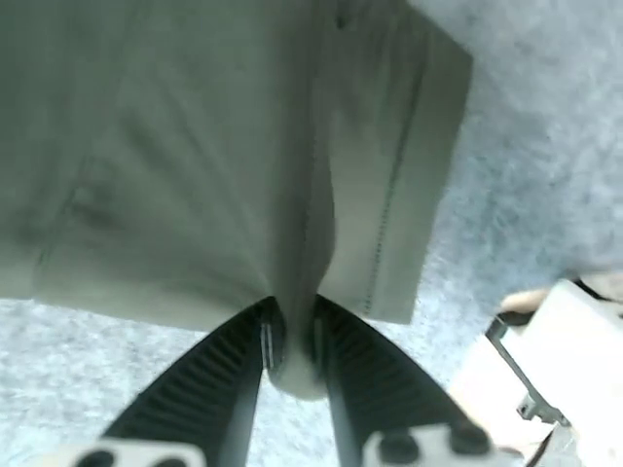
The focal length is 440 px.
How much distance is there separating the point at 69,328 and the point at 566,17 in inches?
9.04

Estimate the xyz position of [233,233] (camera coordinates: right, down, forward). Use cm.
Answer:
(-2.8, 0.0, 16.2)

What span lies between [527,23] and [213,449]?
170 millimetres

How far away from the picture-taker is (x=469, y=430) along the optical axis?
0.255 feet

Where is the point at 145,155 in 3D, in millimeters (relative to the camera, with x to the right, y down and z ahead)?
(-56, -27, 149)

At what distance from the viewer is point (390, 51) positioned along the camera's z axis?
0.147 m

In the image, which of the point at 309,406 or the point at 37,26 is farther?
the point at 309,406

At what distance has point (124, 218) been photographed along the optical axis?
0.155 m

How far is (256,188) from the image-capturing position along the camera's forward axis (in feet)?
0.512

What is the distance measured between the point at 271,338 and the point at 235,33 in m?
0.094

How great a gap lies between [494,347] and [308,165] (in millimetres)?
145

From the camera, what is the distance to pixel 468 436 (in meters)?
0.076

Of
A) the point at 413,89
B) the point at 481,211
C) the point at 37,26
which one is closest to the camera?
the point at 37,26

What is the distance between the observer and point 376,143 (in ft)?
0.517

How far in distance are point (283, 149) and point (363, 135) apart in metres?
0.029

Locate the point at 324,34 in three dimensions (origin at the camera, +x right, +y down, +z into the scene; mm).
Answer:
(5, -64, 142)

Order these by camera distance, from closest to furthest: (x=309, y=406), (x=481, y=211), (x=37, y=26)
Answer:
1. (x=37, y=26)
2. (x=481, y=211)
3. (x=309, y=406)

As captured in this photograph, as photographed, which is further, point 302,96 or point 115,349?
point 115,349

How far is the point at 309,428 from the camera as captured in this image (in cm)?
23.2

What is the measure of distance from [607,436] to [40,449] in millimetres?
238

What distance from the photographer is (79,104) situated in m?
0.140

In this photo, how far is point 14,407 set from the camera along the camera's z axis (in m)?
0.198

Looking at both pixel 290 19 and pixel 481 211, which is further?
pixel 481 211
